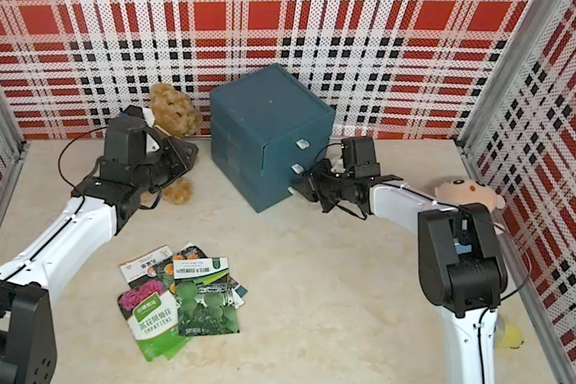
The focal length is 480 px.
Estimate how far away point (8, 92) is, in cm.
117.2
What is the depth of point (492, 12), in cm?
100.2
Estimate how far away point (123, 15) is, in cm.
101.4
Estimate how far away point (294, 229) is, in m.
1.06
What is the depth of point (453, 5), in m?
1.00
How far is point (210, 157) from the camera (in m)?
1.19
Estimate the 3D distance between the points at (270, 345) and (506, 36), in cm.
83.7
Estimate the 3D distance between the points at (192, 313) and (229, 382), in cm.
14.0
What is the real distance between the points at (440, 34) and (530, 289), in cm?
58.5
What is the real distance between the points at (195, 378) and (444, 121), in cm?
89.2
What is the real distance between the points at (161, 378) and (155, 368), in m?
0.02
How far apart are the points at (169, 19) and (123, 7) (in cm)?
9.9
